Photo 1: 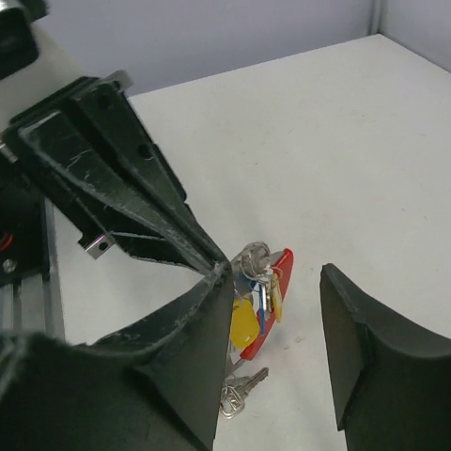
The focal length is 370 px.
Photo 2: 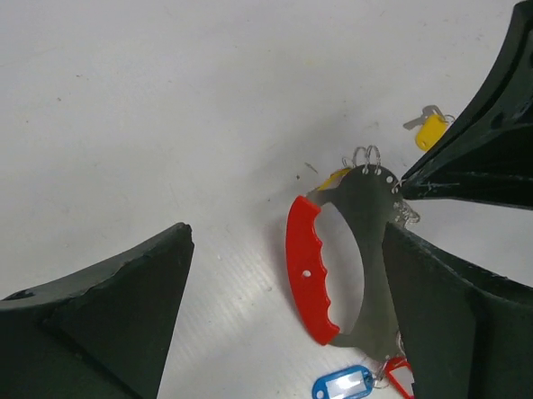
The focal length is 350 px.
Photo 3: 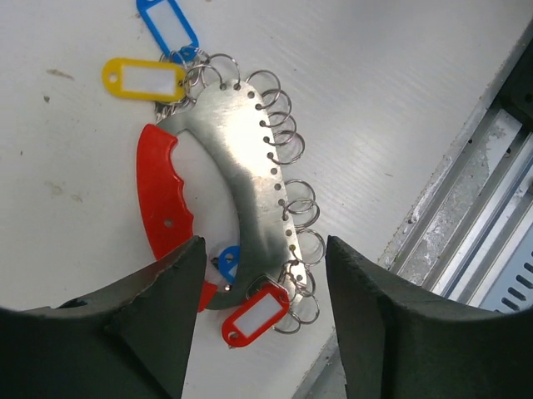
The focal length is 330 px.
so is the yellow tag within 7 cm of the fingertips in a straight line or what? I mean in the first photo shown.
No.
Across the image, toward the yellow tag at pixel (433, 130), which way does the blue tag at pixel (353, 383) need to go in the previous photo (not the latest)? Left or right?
Right.
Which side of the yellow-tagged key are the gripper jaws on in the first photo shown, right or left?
Right.
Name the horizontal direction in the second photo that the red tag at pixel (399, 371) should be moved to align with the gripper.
Left.
